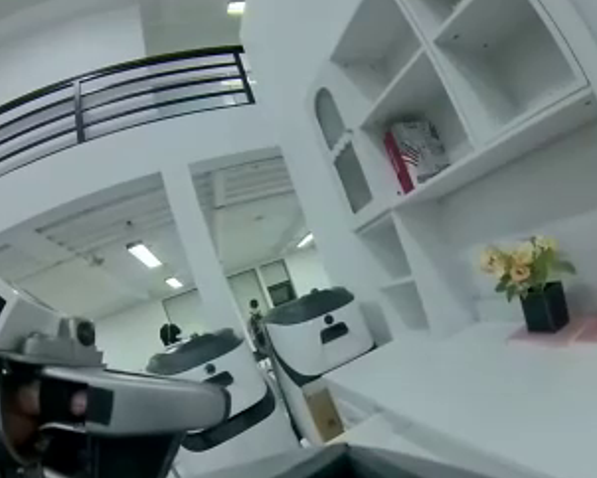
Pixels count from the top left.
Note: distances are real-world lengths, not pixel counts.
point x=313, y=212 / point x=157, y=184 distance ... 133 centimetres
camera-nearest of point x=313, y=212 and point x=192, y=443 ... point x=192, y=443
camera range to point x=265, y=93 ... 263 centimetres
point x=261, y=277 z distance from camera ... 426 centimetres
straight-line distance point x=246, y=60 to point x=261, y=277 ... 267 centimetres
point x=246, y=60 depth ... 297 centimetres
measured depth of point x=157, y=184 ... 250 centimetres
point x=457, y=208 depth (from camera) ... 103 centimetres
